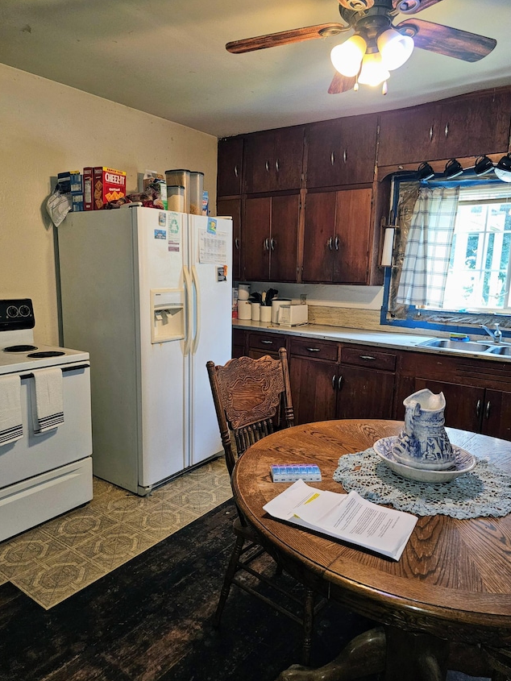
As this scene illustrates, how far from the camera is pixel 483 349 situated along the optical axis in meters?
3.05

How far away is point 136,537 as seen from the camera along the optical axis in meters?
2.27

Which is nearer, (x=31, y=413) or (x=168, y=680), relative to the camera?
(x=168, y=680)

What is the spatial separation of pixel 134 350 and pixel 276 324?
1.55 m

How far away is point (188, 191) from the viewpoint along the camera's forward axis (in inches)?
116

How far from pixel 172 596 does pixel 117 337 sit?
1.42m

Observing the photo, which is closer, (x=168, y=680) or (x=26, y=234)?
(x=168, y=680)

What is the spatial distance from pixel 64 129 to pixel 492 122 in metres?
2.69

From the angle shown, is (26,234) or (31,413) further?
(26,234)

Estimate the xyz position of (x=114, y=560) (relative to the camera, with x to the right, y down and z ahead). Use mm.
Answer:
(-654, 1017, 2083)

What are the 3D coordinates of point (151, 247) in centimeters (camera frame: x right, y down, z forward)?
(-58, -52, 252)

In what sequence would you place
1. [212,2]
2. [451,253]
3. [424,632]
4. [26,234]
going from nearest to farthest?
[424,632] → [212,2] → [26,234] → [451,253]

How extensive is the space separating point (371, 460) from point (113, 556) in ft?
4.59

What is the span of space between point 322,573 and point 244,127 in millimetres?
3591

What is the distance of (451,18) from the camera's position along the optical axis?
78.5 inches

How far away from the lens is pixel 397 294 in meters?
3.57

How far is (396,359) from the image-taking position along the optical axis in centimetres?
302

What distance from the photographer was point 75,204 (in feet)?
9.12

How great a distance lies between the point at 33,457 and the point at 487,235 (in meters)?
3.21

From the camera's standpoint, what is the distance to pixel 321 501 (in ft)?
3.84

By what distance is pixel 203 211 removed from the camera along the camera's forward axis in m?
3.01

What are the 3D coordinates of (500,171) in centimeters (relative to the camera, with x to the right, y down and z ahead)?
(152, -105, 281)

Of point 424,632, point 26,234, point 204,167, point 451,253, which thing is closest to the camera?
point 424,632
